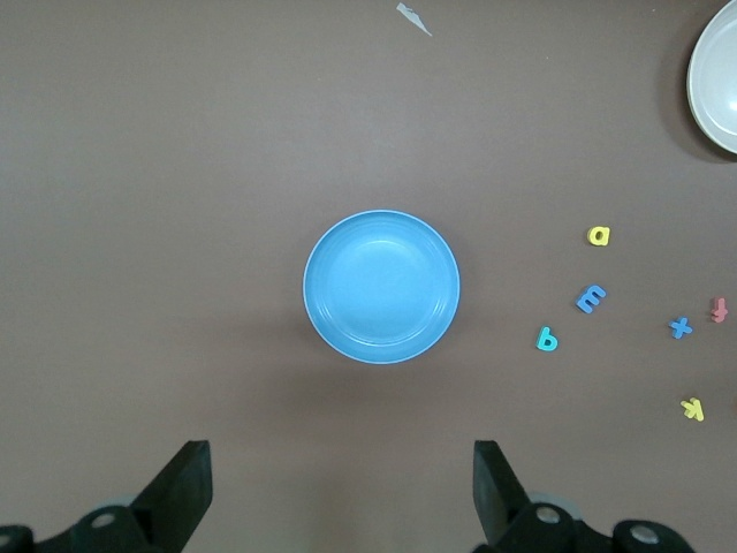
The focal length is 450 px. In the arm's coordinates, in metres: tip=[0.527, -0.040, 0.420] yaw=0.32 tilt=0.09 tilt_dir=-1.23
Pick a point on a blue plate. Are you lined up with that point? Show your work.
Blue plate: at (382, 281)
Where the gripper would land: (363, 272)
Offset right in the image ≈ 0.025 m
Offset up in the image ≈ -0.013 m
Image right, in the arm's axes = (cos(yaw), sin(yaw)) = (cos(0.32), sin(0.32)) = (0.949, 0.315)
Image up, in the arm's axes = (-sin(yaw), cos(yaw)) = (-0.315, 0.949)
Move = offset right × image right + offset up × image up = 0.025 × (0.949, 0.315) + (-0.013) × (-0.315, 0.949) = (0.028, -0.004) m
Goal = tip + move = (0.527, -0.040) + (0.028, -0.004) = (0.555, -0.044) m
Length of the move = √(0.028² + (-0.004)²) = 0.028 m
Lined up (within 0.02 m)? 0.028 ≥ 0.02, so no
